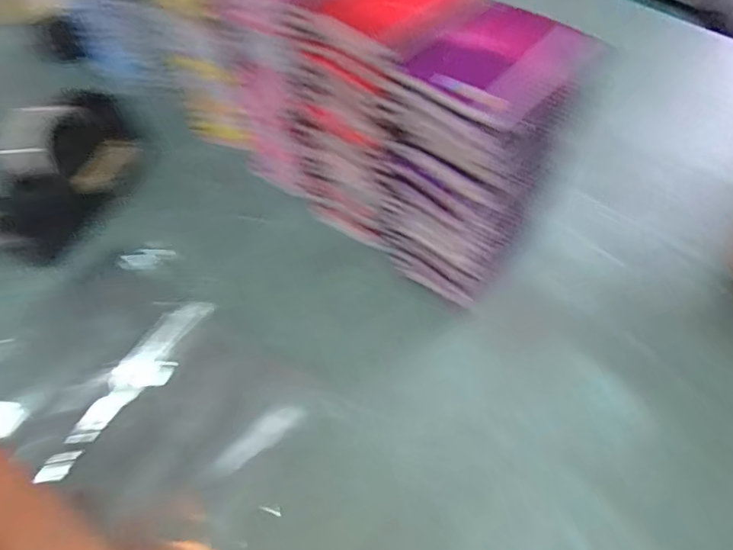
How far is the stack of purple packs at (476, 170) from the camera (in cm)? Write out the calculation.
Edge pixels: (517, 8), (403, 275)
Real size ≈ 27.0 cm
Size in the image = √((517 - 403)² + (275 - 8)²) = 290 px
Focal length ≈ 510 px
Distance = focal length × real size / size in the image = 510 × 27.0 / 290 = 47.5 cm
